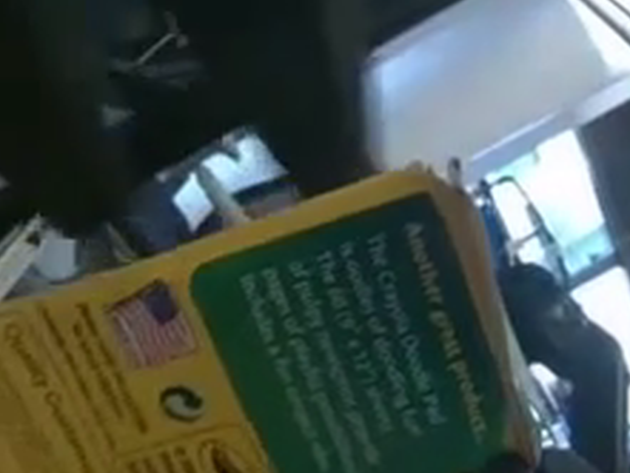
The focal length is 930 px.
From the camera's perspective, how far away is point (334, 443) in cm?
12.0

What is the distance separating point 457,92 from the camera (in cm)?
445.7

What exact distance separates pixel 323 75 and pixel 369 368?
0.051 metres

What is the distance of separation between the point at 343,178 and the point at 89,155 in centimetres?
4.6

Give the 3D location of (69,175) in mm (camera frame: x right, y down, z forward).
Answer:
(-26, -6, 107)

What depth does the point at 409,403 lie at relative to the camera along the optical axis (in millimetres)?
116

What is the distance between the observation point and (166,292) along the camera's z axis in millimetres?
119

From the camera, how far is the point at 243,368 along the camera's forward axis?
12.0 cm

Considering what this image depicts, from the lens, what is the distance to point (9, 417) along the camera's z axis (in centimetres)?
13.0

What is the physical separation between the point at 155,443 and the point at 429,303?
4.2 cm

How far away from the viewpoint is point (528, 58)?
14.524 feet

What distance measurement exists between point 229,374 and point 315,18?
59 millimetres

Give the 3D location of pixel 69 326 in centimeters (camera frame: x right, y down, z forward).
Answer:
(-3.1, 1.2, 12.4)

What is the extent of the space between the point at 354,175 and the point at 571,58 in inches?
179.45

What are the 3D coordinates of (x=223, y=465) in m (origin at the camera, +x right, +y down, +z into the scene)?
(-0.012, 0.031, 0.124)

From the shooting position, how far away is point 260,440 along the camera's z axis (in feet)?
0.400

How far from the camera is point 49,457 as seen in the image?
0.130m
